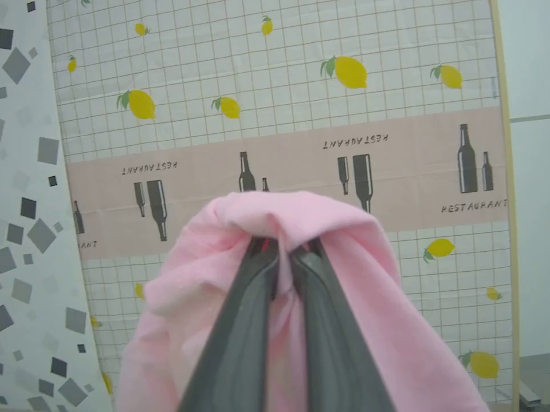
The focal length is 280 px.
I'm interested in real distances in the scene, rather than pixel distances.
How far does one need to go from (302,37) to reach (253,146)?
1.060ft

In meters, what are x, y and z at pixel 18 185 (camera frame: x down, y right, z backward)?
(-0.067, -0.829, -0.875)

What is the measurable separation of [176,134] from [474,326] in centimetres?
101.1

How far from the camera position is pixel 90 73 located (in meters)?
0.812

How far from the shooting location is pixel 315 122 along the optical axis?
775 millimetres

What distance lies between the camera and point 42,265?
904 mm

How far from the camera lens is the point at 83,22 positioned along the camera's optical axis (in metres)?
0.794

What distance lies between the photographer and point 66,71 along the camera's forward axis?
32.21 inches

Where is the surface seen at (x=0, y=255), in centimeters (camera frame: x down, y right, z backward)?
(16.9, -92.5, -91.5)

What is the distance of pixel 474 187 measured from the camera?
0.758m

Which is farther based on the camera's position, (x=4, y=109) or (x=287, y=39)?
(x=4, y=109)

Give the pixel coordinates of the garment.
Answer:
[365,298]

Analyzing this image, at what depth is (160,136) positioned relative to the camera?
817 millimetres

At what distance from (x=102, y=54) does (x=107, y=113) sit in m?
0.174

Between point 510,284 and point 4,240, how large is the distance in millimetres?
1559

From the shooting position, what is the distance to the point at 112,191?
85.1 centimetres

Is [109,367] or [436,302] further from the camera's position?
[109,367]
